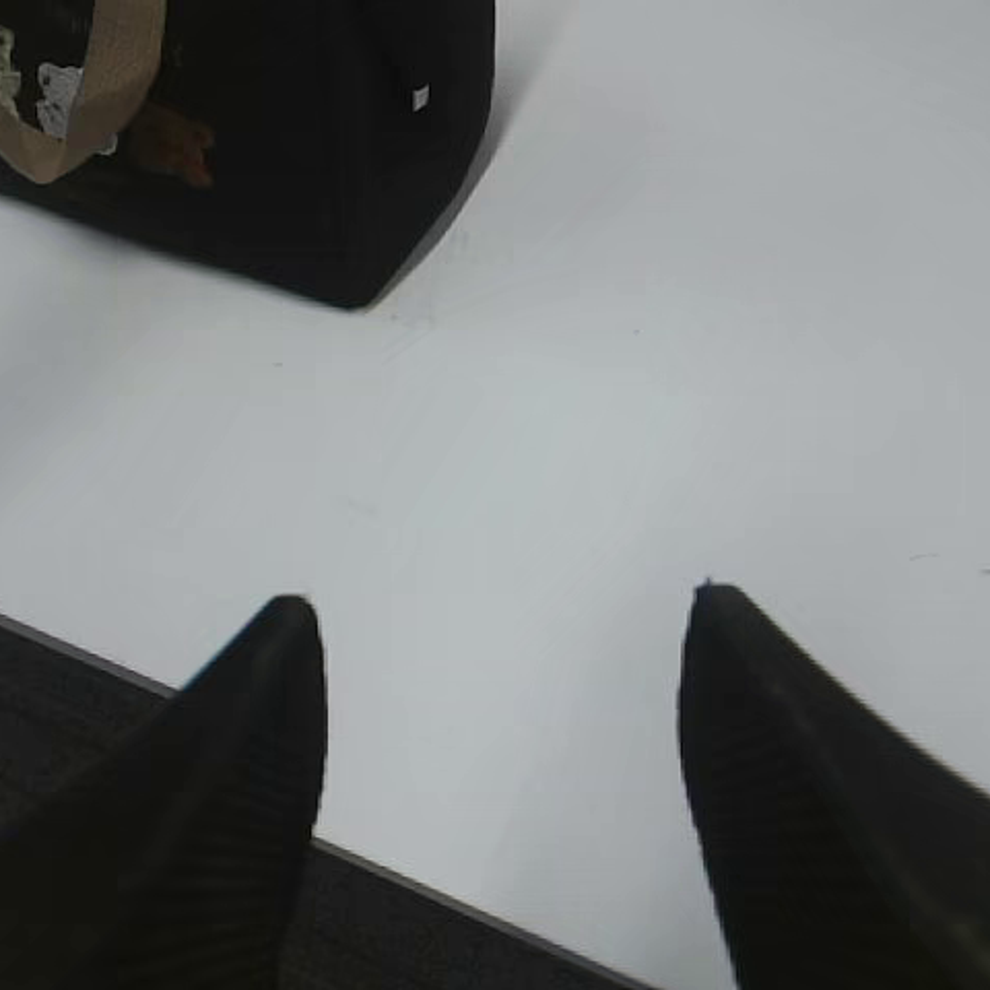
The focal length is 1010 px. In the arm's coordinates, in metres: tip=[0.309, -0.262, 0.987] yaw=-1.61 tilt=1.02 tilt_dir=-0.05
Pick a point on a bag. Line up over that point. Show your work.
Bag: at (281, 143)
Where the gripper would land: (488, 951)
Error right in the image ~ -0.080 m
Error up in the image ~ 0.269 m
Image right, in the arm's axes = (cos(yaw), sin(yaw)) = (cos(-1.61), sin(-1.61)) = (-0.039, -0.999)
Image up, in the arm's axes = (-sin(yaw), cos(yaw)) = (0.999, -0.039)
Move = error right * image right + error up * image up = -0.080 * (-0.039, -0.999) + 0.269 * (0.999, -0.039) = (0.272, 0.069) m
Goal = tip + move = (0.309, -0.262) + (0.272, 0.069) = (0.581, -0.193) m
Distance to move = sqrt(0.272**2 + 0.069**2) = 0.281 m
Lined up before moving (within 0.02 m)? 0.281 >= 0.02, so no
